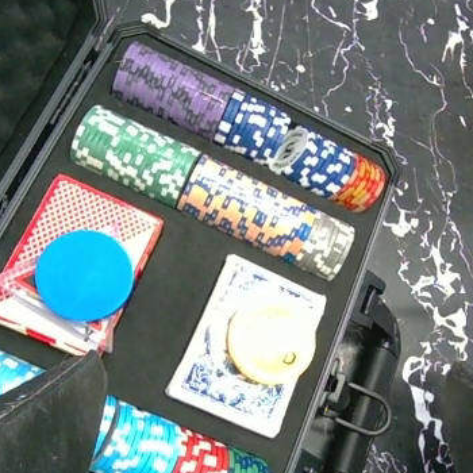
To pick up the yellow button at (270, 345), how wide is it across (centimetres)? The yellow button at (270, 345) is roughly 4.9 cm across.
